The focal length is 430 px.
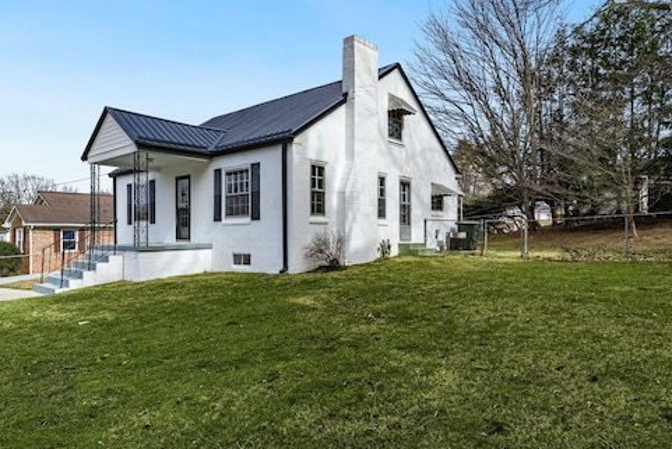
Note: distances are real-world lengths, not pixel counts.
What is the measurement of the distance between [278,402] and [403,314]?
305 centimetres

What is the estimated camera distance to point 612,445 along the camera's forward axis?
2.58 meters

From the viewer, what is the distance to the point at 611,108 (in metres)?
18.0

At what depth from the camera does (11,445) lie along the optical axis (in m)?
3.06

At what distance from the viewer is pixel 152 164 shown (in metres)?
14.0

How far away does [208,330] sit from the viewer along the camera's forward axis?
5.99 m

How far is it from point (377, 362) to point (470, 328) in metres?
1.56

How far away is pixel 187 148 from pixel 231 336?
319 inches

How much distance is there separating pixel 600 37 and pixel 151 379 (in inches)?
957

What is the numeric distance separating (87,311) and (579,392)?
8046 millimetres

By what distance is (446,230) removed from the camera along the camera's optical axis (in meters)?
16.5

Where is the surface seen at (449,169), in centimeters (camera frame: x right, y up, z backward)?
(447, 215, -1705)

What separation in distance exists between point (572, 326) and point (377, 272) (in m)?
5.60

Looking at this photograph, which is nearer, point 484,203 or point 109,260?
point 109,260

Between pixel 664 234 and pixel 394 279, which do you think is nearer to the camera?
pixel 394 279

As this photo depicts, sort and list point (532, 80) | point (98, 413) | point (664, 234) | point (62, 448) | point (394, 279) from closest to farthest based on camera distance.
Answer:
point (62, 448) → point (98, 413) → point (394, 279) → point (664, 234) → point (532, 80)

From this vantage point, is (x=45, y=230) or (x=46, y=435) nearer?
(x=46, y=435)

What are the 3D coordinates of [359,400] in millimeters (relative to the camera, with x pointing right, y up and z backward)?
(191, -1417, -3422)

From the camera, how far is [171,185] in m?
14.2

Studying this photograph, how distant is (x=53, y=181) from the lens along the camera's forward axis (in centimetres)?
5018

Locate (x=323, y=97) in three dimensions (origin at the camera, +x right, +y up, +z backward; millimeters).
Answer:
(-394, 3960, -13476)

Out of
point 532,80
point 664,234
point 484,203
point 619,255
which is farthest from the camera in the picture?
point 484,203

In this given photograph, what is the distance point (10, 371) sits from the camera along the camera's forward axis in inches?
186
